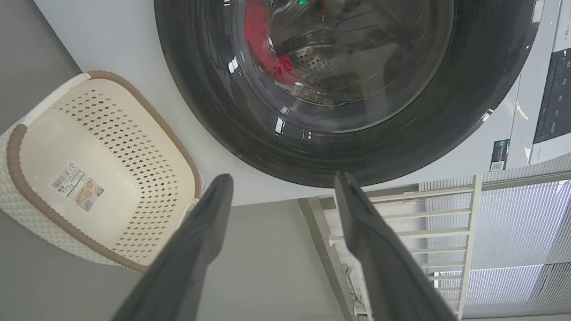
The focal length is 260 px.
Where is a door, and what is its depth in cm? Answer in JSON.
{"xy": [197, 86], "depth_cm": 39.2}
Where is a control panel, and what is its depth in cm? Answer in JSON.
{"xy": [567, 91], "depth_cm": 35.0}
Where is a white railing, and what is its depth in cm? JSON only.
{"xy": [449, 230], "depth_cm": 147.7}
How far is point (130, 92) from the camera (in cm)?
40.7
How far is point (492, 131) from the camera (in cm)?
39.7
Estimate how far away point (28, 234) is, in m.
0.350
